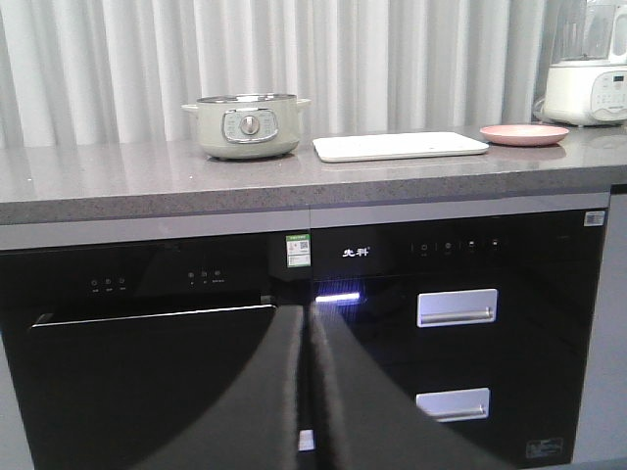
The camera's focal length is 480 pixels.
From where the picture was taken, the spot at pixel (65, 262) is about 86.5 centimetres away.
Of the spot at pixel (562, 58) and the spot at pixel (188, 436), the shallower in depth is the spot at pixel (188, 436).
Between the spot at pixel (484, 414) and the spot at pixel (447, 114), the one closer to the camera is the spot at pixel (484, 414).
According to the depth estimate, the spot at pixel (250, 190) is 85.7 centimetres from the camera.
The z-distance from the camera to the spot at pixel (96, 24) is 136.3 centimetres.
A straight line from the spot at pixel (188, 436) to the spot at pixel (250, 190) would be 79.7 centimetres long.
